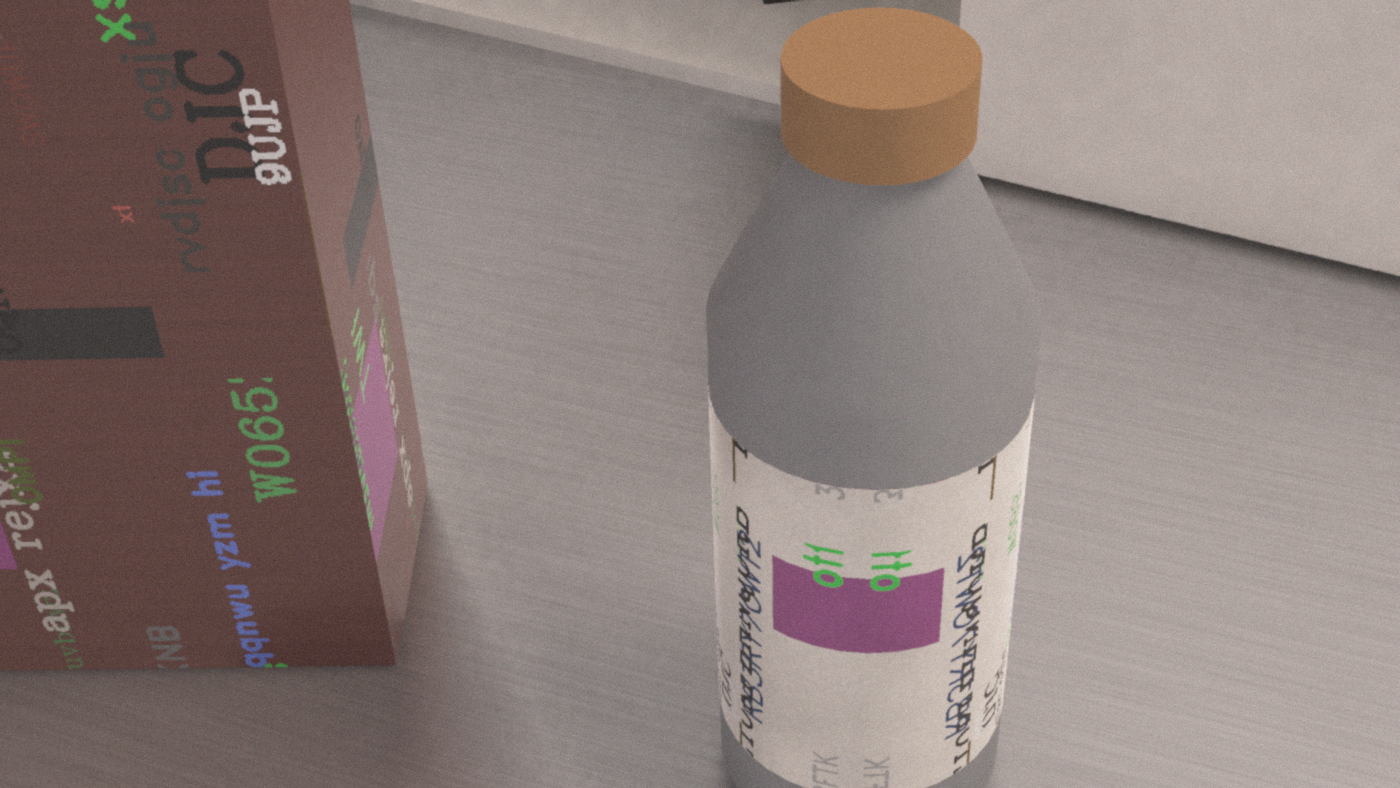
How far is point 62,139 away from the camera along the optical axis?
1.056ft

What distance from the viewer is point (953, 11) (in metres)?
0.599

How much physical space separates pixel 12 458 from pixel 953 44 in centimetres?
19.7

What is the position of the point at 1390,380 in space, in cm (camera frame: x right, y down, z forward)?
(16.7, -0.3, 46.6)

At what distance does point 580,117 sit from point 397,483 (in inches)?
7.56

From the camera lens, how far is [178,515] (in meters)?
0.377

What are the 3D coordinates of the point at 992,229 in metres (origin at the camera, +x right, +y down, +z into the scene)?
(0.046, -0.026, 0.302)

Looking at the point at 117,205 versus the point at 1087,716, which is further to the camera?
the point at 1087,716

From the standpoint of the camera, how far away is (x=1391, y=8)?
1.487 feet

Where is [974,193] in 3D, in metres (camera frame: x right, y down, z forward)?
(0.042, -0.031, 0.298)

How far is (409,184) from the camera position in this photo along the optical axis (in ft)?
1.789

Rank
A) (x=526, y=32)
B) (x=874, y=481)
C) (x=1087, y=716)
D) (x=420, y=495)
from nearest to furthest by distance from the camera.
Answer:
(x=874, y=481) → (x=1087, y=716) → (x=420, y=495) → (x=526, y=32)

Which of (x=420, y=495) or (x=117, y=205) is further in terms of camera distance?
(x=420, y=495)

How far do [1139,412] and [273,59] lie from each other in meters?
0.236

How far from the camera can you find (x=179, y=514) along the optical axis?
0.377 m

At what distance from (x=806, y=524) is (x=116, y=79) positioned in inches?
5.26

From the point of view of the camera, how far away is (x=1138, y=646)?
403mm

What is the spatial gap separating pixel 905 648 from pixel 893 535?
0.090 feet

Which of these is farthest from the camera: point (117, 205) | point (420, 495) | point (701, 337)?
point (701, 337)

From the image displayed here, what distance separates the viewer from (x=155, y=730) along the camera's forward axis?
0.393 m

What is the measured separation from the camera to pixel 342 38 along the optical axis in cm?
36.1

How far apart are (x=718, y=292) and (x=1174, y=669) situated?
14.5 cm
